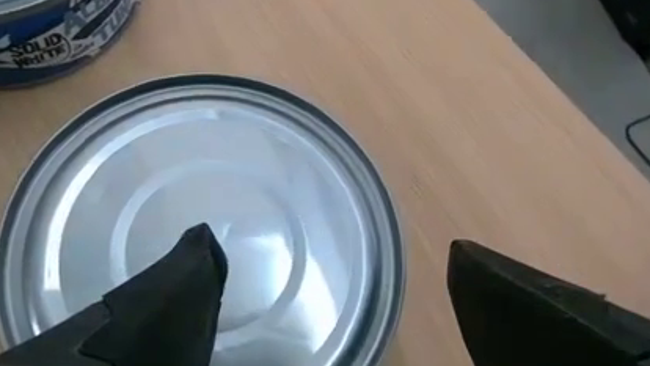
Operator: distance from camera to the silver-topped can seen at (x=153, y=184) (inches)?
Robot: 4.7 inches
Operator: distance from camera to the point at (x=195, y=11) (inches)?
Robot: 6.6 inches
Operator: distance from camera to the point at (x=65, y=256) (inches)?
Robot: 4.4 inches
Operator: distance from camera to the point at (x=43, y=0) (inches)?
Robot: 4.9 inches
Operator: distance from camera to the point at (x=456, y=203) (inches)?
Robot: 6.4 inches
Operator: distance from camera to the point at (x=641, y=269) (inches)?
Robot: 6.6 inches
